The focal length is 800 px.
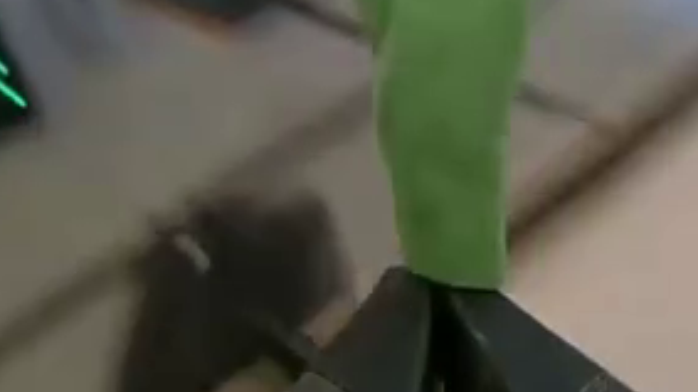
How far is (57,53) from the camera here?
299.7 cm

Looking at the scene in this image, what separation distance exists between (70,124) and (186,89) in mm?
461

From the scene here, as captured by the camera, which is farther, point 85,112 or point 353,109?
point 85,112

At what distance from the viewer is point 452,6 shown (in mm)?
94

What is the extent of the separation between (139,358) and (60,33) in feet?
5.697

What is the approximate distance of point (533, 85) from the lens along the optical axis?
213.9 centimetres

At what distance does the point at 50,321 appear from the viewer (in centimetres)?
197.6

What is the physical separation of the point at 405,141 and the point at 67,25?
10.691 ft

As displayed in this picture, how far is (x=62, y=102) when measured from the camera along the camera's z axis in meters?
2.870

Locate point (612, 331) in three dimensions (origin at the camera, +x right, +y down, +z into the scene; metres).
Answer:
(0.156, 0.080, 0.471)

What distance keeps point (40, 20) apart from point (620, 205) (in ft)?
9.548

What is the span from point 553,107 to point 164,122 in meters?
1.191

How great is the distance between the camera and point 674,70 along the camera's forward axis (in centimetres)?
205.2

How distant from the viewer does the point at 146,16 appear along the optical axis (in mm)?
3123

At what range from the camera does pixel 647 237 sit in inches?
20.70

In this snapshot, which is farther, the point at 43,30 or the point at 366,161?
the point at 43,30

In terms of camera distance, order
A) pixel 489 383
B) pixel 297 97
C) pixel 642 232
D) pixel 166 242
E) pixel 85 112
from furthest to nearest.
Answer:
pixel 85 112 → pixel 297 97 → pixel 166 242 → pixel 642 232 → pixel 489 383

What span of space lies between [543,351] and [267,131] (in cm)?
222.9

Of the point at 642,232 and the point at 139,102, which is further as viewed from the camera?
the point at 139,102

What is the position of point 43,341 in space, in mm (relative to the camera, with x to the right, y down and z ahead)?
(-730, 346, 1924)

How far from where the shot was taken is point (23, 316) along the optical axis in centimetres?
201.6

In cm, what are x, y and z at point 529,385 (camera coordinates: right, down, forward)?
(1.6, 1.7, 7.3)

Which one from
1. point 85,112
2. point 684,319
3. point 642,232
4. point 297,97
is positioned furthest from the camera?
point 85,112
